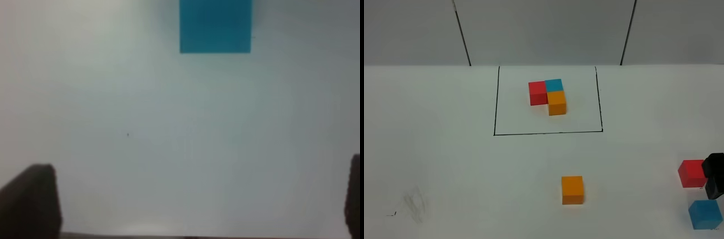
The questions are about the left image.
(1) the move, not forward, that aims the claw at the blue cube @ (x=216, y=13)?
Solution: right by 0.015 m and up by 0.017 m
(2) how far forward along the gripper's axis is the blue cube @ (x=216, y=13) relative to the finger tips
Solution: 0.126 m
